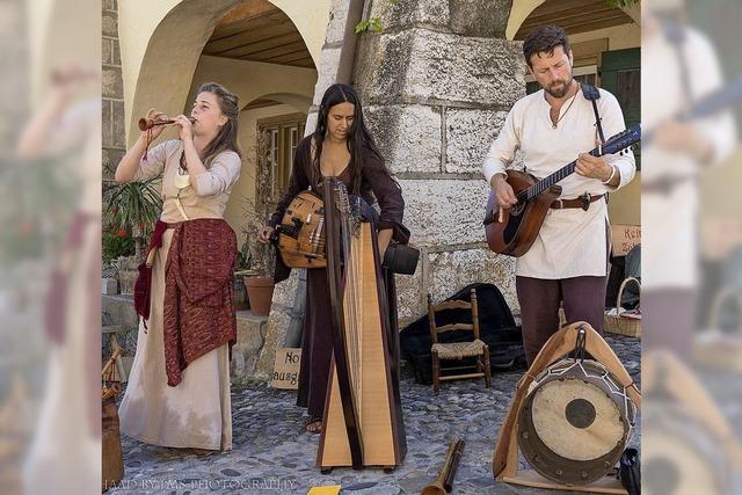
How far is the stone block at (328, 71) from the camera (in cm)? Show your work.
Edge pixels: (327, 46), (317, 109)
Real size ≈ 39.5 cm
Size in pixels = √((327 - 317)² + (109 - 46)²) = 64 px
Focal length ≈ 850 px
Depth = focal length · real size / size in pixels = 850 · 39.5 / 64 = 524.6 cm
